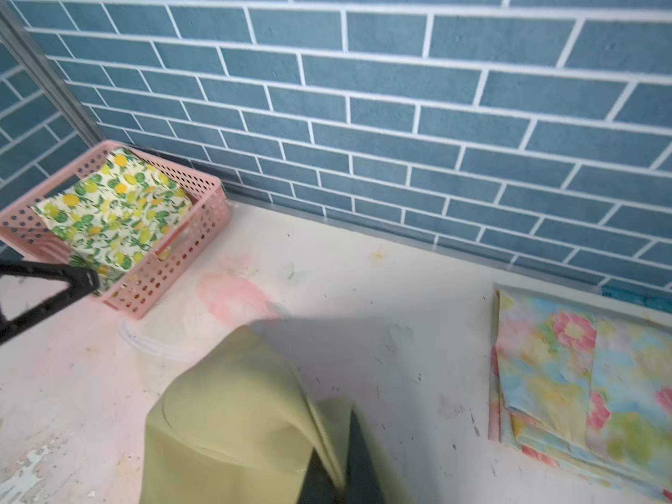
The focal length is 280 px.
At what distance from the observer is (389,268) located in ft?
1.540

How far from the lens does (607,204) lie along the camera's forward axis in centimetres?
34.7

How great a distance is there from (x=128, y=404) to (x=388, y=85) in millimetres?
517

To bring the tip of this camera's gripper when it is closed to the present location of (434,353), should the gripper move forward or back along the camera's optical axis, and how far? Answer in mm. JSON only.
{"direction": "forward", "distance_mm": 293}

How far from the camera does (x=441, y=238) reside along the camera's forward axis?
0.499 meters

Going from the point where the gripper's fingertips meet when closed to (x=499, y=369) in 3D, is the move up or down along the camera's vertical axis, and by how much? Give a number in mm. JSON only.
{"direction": "down", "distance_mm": 81}

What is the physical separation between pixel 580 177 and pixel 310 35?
0.354 meters

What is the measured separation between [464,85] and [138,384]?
54.9 cm

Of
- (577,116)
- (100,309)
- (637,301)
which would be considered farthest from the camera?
(100,309)

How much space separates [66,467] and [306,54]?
1.855 ft

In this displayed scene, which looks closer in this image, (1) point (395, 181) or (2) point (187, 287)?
(1) point (395, 181)

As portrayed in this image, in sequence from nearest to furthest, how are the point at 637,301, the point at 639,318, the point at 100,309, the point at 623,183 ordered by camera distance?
the point at 623,183 < the point at 639,318 < the point at 637,301 < the point at 100,309

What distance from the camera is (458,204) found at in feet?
1.420

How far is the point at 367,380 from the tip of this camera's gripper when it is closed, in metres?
0.302

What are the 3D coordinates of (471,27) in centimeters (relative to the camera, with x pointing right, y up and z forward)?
(13.0, 20.1, 28.1)

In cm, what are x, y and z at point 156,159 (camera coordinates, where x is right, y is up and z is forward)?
(-35.3, 16.8, 56.5)

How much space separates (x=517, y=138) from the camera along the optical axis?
0.333m

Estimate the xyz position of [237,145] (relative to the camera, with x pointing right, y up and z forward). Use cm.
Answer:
(-18.0, 18.2, 53.0)

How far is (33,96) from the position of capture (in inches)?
22.59

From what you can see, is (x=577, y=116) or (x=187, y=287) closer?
(x=577, y=116)

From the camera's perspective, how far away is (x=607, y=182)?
33.0 centimetres

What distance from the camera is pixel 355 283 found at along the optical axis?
459mm

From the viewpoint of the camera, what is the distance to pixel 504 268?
18.33 inches

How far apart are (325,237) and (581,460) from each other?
431 mm

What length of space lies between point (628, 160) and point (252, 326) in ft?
1.636

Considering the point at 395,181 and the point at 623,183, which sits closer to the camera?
the point at 623,183

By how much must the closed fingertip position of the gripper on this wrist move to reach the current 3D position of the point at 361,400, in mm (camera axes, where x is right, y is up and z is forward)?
(34, -124, 266)
